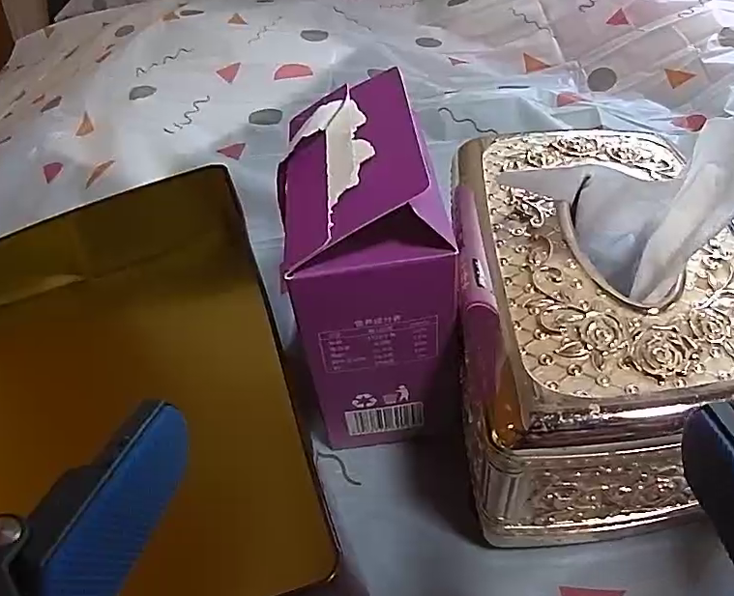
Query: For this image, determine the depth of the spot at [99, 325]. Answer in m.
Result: 0.353 m
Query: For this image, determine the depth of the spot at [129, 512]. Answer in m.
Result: 0.088 m
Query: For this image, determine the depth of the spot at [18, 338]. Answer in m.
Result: 0.356 m
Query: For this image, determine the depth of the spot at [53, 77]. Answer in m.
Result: 0.676 m
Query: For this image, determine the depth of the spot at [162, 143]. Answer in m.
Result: 0.481 m
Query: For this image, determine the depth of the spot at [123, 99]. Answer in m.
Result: 0.530 m
